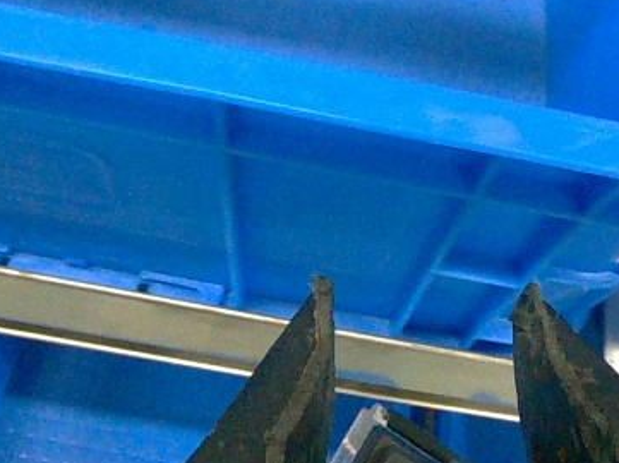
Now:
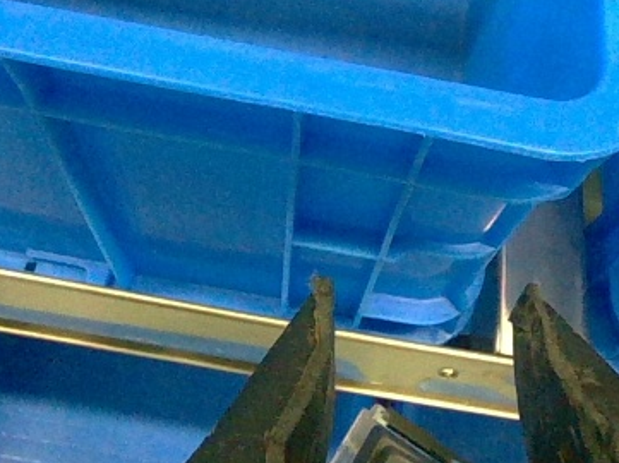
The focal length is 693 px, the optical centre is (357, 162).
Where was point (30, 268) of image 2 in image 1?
[143, 288]
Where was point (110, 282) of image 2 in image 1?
[223, 302]
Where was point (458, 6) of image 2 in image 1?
[536, 25]
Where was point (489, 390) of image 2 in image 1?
hidden
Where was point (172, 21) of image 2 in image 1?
[256, 39]
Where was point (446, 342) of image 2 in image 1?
hidden
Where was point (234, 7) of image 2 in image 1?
[316, 25]
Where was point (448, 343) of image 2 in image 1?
hidden
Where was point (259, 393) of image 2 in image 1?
on the gripper
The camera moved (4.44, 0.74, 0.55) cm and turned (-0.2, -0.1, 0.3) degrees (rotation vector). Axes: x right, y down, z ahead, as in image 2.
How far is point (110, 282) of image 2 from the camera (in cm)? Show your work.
In image 1: (223, 302)
Lens distortion: small
With the camera's turn undone = (223, 302) rotated by (0.2, 0.1, -0.3) degrees = (225, 300)
Parallax in x = 225 - 110 = 115 px
Pixels from centre = 225 - 357 = -132 px
Depth = (focal length * move right - pixels from centre * move ahead) / parallax = (693 * 4.44 - (-132) * 0.55) / 115 = (3076.92 - (-72.6)) / 115 = 3149.52 / 115 = 27.4 cm
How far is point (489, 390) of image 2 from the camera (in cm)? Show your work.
In image 1: hidden, so can't triangulate
Depth: about 29.0 cm
